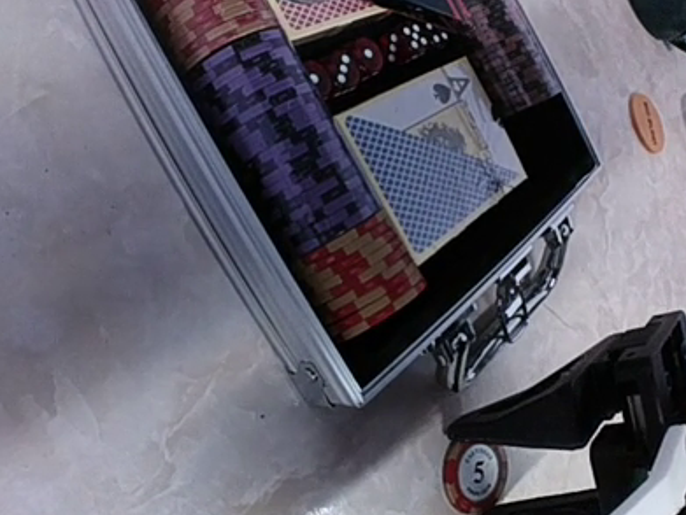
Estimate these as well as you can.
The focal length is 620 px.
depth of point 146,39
Roughly 17.7cm from the viewpoint.

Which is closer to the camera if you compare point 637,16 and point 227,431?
point 227,431

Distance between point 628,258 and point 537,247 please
Roughly 10.8cm.

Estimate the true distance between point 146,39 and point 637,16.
Somewhere around 45.9cm.

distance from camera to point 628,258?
37.6cm or so.

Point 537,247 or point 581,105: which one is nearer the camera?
Closer: point 537,247

